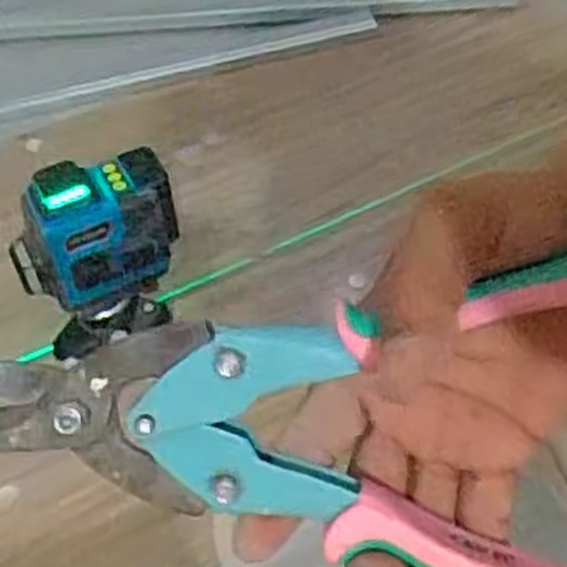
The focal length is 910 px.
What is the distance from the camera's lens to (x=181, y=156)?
3.290 feet

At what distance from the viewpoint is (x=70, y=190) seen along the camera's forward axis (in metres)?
0.686

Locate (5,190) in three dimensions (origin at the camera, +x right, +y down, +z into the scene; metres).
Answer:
(-0.309, -0.104, 1.014)

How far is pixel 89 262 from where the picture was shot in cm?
72.1

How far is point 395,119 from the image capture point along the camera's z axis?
1.056 metres

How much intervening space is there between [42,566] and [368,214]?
1.480 feet

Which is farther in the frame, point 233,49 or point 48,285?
point 233,49

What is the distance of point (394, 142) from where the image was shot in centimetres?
103.9

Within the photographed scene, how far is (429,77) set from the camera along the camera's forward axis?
3.537ft

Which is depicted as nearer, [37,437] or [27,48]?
[37,437]

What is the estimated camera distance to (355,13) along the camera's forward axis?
3.784 feet

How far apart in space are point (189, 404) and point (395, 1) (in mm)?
933

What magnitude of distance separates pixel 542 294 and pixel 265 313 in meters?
0.637

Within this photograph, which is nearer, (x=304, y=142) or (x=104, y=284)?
(x=104, y=284)

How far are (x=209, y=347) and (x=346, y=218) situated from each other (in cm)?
67.1

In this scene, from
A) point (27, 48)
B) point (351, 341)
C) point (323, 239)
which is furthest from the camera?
point (27, 48)

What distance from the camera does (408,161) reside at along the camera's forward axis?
3.401 ft

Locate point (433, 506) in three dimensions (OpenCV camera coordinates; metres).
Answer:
(0.053, 0.078, 0.320)

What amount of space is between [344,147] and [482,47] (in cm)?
23.4

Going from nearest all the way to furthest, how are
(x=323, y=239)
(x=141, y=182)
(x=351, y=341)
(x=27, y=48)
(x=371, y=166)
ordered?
(x=351, y=341)
(x=141, y=182)
(x=323, y=239)
(x=371, y=166)
(x=27, y=48)

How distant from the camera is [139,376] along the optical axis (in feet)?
0.956

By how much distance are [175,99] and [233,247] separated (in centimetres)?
22.7

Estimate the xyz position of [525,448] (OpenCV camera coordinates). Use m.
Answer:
(0.084, 0.057, 0.314)
